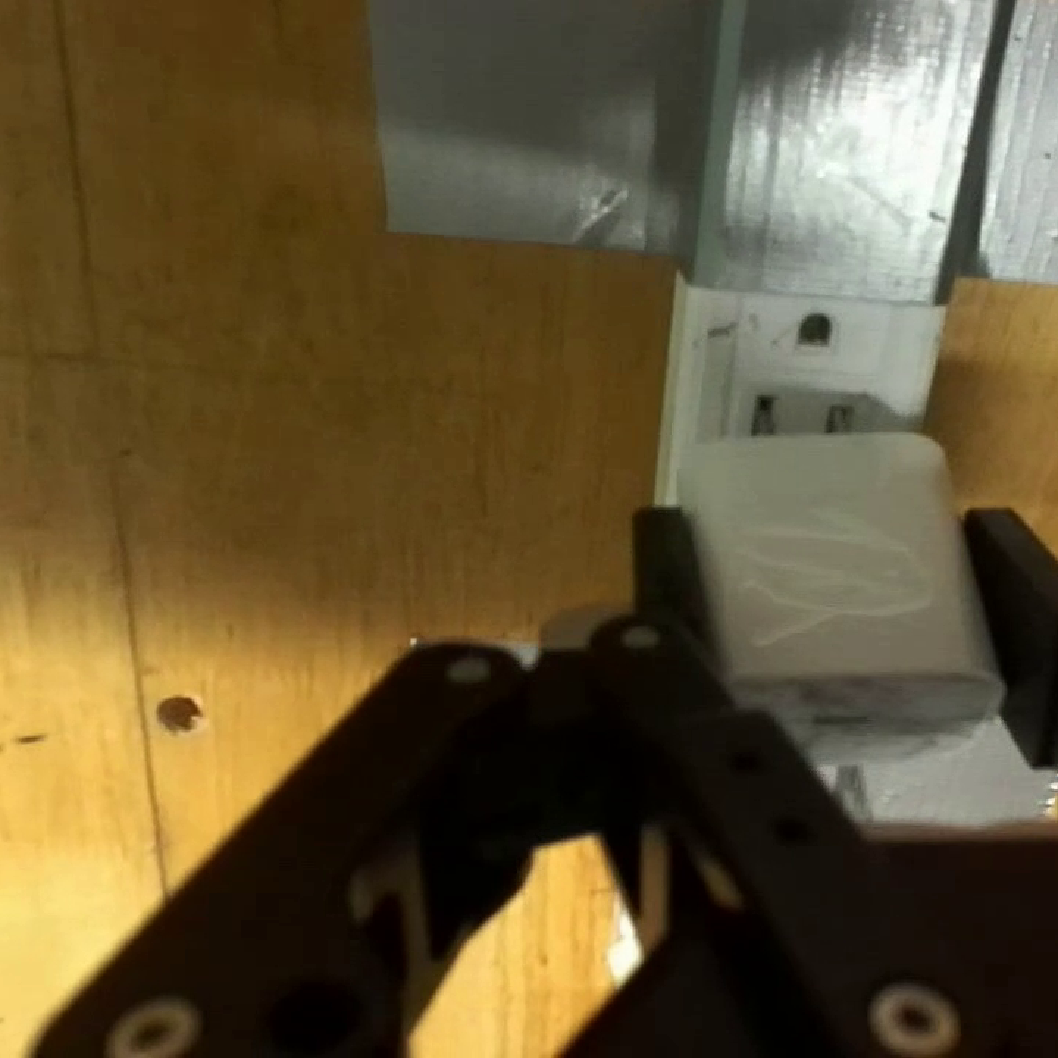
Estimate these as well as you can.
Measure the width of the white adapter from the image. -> ~3.9 cm
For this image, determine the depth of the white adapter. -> ~15.9 cm
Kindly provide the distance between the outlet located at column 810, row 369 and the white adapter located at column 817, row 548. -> ~3.7 cm
